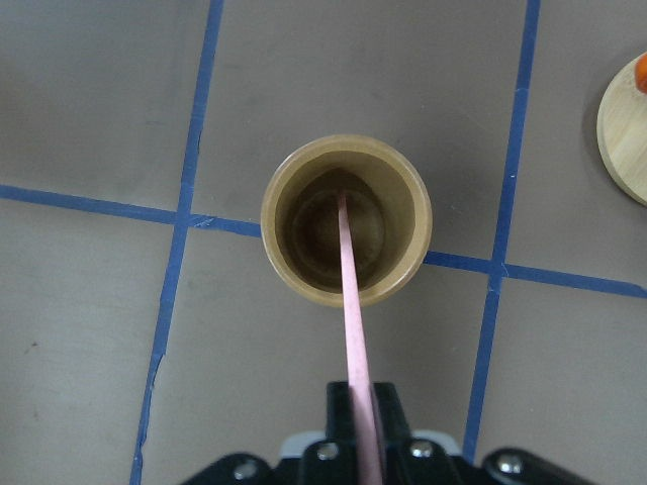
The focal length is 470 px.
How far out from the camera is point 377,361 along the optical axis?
0.346 meters

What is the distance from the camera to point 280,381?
1.135 ft

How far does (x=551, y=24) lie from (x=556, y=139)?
8.7cm

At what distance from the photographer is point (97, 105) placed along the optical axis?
13.83 inches

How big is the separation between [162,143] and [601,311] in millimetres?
348

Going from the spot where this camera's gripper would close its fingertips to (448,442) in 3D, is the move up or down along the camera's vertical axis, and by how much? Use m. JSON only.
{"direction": "down", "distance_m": 0.082}

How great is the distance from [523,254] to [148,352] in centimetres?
28.6

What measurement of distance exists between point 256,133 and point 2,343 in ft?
0.802

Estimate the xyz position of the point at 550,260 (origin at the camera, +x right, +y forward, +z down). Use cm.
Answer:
(16.6, 34.7, 1.3)

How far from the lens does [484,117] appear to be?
1.149 ft

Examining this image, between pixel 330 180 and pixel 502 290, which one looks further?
pixel 502 290

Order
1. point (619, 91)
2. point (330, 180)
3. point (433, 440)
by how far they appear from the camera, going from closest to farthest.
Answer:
point (433, 440), point (330, 180), point (619, 91)

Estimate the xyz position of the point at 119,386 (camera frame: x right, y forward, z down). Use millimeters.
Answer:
(-152, 346, 106)

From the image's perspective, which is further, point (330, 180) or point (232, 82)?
point (232, 82)

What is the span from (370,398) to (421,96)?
0.844 feet

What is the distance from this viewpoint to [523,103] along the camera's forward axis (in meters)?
0.350

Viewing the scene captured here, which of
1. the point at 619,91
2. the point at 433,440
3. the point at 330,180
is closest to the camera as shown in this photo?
the point at 433,440

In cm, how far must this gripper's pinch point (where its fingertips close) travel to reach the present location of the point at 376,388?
1.3

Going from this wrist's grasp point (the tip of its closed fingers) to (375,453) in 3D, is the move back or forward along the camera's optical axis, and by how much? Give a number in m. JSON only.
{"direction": "back", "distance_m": 0.021}

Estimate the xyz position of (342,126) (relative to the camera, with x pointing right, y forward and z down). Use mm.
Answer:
(12, 350, -86)

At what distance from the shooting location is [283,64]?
1.154 feet

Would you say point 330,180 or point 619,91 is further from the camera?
point 619,91

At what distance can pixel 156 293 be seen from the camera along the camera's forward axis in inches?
13.69

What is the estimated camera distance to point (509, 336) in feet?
1.135

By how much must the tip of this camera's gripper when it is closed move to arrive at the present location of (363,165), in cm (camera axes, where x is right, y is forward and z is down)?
(0.9, 9.2, -9.9)

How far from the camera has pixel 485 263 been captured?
34.7cm

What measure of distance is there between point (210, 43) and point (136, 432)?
0.294 m
